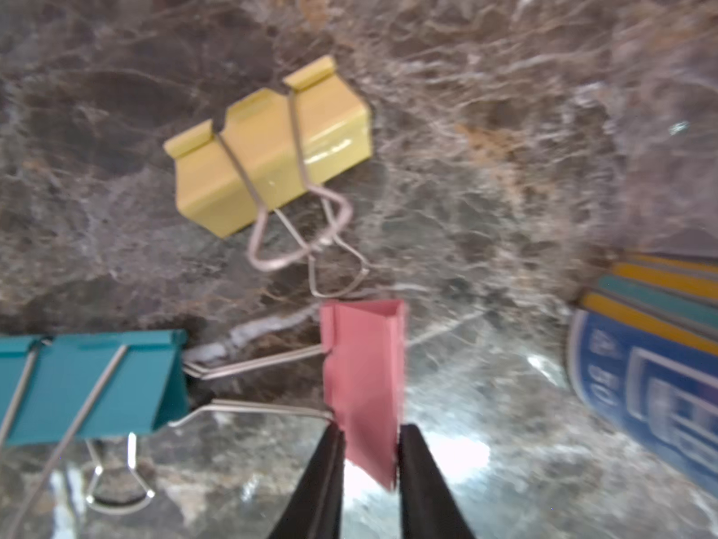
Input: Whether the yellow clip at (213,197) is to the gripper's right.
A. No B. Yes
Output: A.
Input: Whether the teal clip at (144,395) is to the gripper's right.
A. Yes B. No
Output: B.
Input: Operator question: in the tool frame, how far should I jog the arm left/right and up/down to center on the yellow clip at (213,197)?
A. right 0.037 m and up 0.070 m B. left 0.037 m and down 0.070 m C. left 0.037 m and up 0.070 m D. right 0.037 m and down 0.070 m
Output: C.
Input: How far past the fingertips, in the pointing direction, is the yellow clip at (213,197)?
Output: 0.008 m
